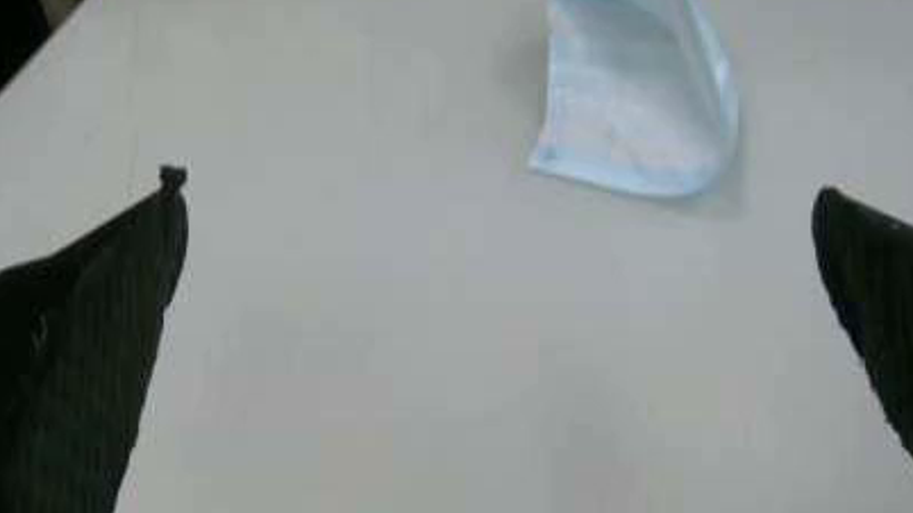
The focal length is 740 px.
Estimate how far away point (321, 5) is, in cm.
45.2
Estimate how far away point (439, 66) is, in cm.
39.8
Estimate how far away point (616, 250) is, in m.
0.305
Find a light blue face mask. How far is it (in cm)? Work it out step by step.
Location: (643, 91)
Endpoints: (549, 54), (728, 64)
Size in pixels = sqrt((728 - 549)^2 + (64 - 54)^2) = 179 px
Real size ≈ 8.6 cm
Depth = focal length * real size / size in pixels = 740 * 8.6 / 179 = 35.6 cm
